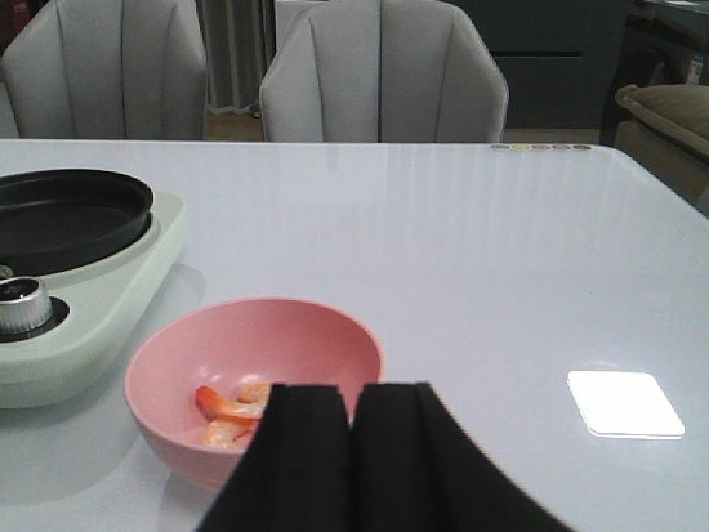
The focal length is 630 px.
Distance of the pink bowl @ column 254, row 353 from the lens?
approximately 15.4 in
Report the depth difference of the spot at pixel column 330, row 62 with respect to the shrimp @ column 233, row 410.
approximately 36.3 in
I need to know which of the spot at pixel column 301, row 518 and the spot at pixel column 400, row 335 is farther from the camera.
the spot at pixel column 400, row 335
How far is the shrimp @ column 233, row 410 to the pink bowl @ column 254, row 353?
approximately 1.7 in
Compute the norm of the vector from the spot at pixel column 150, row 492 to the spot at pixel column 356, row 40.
approximately 44.2 in
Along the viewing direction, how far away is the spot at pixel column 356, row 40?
approximately 50.7 in
